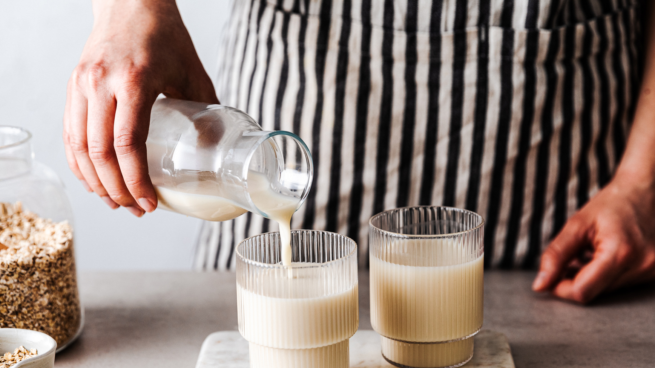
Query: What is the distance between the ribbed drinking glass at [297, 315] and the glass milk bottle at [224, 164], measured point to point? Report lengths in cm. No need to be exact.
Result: 10 cm.
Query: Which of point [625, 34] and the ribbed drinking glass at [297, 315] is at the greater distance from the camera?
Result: Point [625, 34].
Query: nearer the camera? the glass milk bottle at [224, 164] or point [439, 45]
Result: The glass milk bottle at [224, 164].
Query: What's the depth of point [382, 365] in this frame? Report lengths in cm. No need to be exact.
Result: 74 cm.
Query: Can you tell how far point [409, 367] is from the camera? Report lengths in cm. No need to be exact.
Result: 73 cm.
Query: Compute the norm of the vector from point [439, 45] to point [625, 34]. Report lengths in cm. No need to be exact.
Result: 18 cm.
